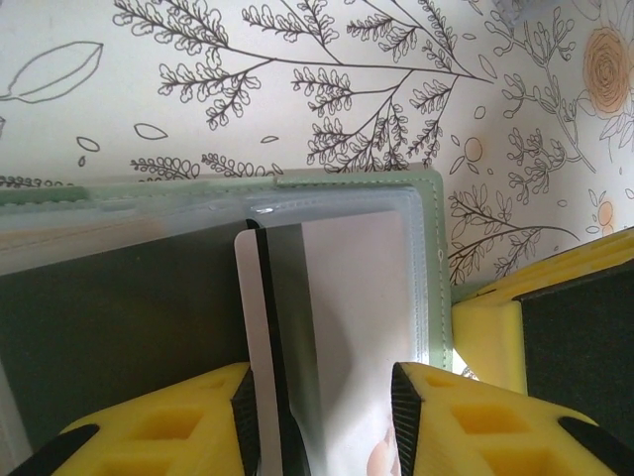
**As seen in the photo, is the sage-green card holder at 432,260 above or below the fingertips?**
In the photo, the sage-green card holder at 432,260 is above the fingertips.

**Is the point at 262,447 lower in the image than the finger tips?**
Yes.

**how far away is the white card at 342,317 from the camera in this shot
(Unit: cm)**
The depth is 10.2 cm.

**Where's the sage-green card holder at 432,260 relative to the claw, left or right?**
Looks like right.

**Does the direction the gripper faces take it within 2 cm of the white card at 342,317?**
Yes

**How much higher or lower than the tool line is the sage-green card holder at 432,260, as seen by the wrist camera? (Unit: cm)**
Go 0.9 cm up.

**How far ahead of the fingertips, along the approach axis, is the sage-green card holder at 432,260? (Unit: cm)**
About 4.5 cm.

